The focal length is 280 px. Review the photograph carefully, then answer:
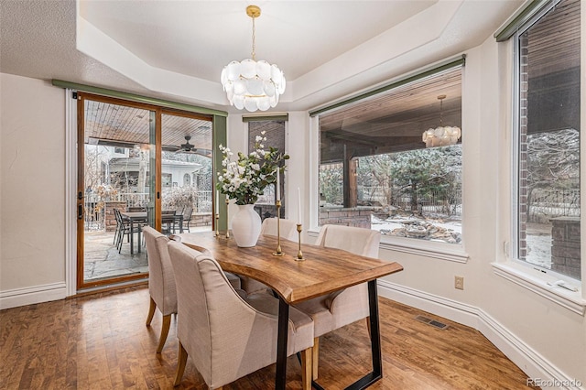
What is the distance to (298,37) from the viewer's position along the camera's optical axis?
9.05ft

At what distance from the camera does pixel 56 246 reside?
3.07m

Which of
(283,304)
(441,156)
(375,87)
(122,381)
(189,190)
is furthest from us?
(189,190)

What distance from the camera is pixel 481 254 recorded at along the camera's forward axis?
232 centimetres

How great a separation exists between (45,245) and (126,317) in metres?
1.32

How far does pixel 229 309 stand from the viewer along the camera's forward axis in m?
1.25

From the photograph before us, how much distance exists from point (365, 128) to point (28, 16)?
320 centimetres

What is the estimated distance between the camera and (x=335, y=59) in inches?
126

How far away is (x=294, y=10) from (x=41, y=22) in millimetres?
1855

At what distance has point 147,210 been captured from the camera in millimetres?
3727

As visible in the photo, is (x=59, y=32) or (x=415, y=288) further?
(x=415, y=288)

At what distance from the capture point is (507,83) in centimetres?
212

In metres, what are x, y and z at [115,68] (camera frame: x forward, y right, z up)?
(2.80, -1.76, 1.26)

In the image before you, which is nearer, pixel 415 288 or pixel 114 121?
pixel 415 288

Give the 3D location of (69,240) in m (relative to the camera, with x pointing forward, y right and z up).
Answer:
(3.12, -2.48, -0.50)

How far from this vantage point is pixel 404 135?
307 cm

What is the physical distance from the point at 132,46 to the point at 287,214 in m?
2.74

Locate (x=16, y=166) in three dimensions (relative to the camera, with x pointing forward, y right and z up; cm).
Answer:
(288, -282, 29)

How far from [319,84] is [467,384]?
10.2ft

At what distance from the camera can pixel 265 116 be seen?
4242 mm

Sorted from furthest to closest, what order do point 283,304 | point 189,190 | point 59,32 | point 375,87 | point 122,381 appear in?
point 189,190 > point 375,87 > point 59,32 > point 122,381 > point 283,304

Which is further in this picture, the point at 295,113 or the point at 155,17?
the point at 295,113

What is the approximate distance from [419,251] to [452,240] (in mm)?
309
